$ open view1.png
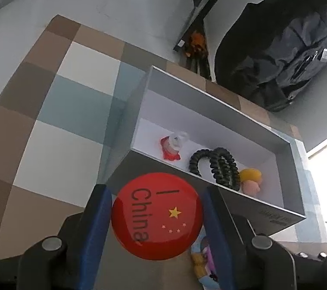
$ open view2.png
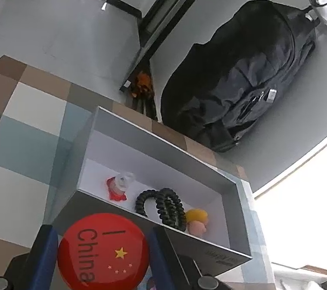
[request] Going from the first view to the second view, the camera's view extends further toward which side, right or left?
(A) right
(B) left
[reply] (A)
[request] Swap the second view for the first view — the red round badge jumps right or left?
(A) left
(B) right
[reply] (B)
